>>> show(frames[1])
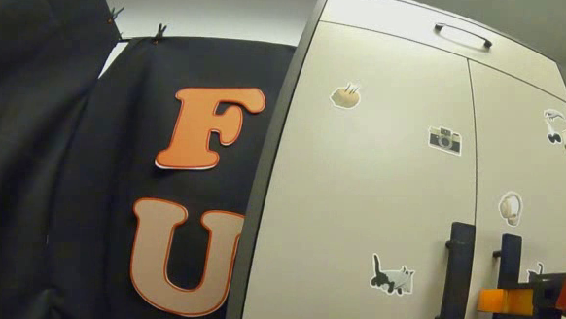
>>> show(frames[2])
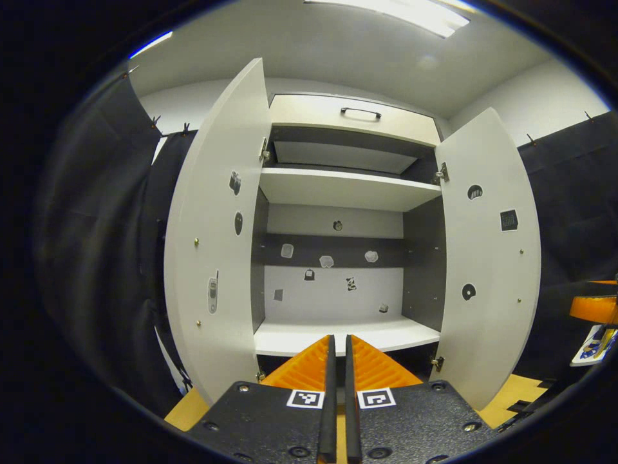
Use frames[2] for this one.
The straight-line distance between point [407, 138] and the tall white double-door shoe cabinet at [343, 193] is 8.7 cm.
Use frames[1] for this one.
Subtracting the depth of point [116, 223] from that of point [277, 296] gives -46.0 cm.
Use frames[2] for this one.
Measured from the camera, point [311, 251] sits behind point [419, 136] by 8.2 cm.
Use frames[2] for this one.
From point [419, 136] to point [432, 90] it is 34.7 cm.
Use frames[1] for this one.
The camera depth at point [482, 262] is 30.3 cm.
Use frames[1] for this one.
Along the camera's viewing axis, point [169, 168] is 82.4 cm out.
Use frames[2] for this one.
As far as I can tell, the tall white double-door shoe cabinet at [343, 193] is 19.5 cm from the camera.
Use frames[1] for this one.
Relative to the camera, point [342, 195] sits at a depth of 34.3 cm.
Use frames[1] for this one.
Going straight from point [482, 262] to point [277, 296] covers 25.4 cm.
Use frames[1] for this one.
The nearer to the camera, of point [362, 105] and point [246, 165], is point [362, 105].
